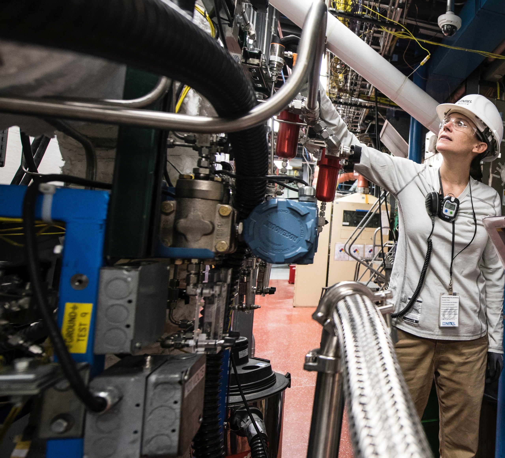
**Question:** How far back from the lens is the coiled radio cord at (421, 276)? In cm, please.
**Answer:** 130.5 centimeters

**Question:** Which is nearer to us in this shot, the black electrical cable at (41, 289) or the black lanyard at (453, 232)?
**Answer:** The black electrical cable

